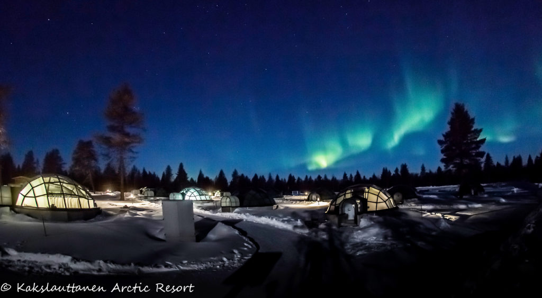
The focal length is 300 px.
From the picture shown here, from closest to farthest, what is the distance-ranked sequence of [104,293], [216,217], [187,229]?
[104,293], [187,229], [216,217]

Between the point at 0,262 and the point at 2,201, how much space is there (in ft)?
45.8

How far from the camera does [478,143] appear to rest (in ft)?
148

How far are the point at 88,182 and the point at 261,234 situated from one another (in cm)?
6450

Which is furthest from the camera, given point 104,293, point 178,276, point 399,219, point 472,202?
point 472,202

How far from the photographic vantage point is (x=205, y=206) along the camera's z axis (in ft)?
122

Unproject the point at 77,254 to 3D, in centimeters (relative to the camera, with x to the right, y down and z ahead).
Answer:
(-567, 310, 870)

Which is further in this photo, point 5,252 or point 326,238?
point 326,238

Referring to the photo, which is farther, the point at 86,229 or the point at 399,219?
the point at 399,219

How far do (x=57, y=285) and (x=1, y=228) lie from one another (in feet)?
22.7

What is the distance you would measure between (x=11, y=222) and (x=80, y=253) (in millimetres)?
6620

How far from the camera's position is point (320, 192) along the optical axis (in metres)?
52.8

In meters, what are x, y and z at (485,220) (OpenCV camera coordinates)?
(12.86, 4.29, 17.84)

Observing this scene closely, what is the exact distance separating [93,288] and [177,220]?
6.37 meters

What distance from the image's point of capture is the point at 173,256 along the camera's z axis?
987 cm

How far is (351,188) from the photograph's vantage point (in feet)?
86.0

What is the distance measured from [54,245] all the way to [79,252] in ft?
3.54

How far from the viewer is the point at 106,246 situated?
32.8 feet

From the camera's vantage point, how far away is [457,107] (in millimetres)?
48500

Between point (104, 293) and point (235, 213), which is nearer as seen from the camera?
point (104, 293)

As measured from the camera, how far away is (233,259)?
10.6 metres

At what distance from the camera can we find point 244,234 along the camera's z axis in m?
16.7

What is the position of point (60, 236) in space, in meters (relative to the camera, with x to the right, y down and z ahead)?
(-7.51, 3.11, 10.57)
